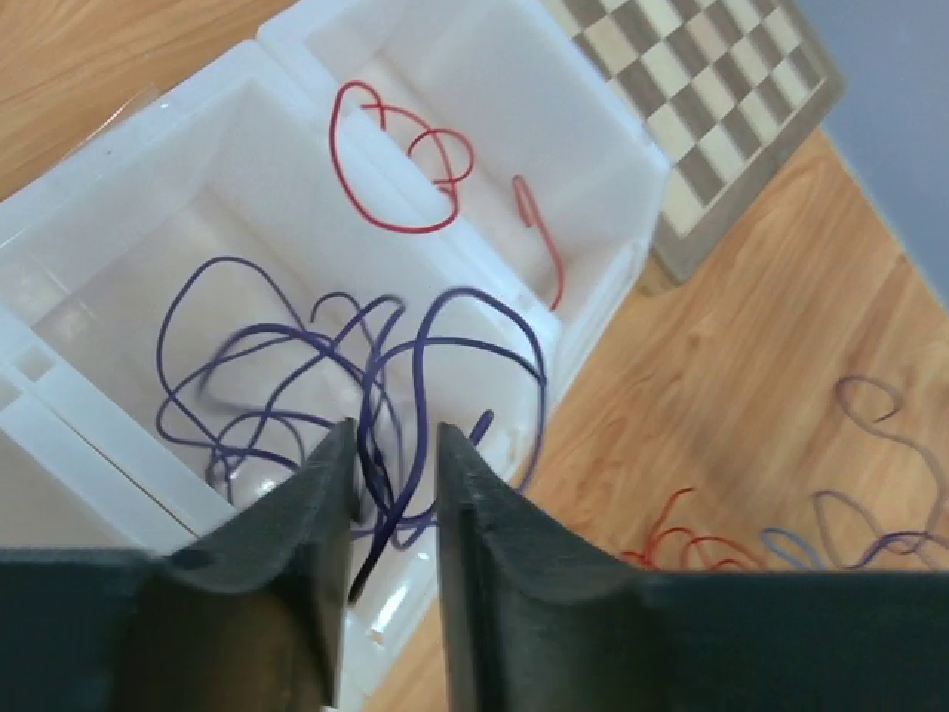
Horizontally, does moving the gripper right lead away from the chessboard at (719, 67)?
nope

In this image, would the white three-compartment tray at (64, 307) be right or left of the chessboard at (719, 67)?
left

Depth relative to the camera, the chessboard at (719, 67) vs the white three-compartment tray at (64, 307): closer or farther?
farther

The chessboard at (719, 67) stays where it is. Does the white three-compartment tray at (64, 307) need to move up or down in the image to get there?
up

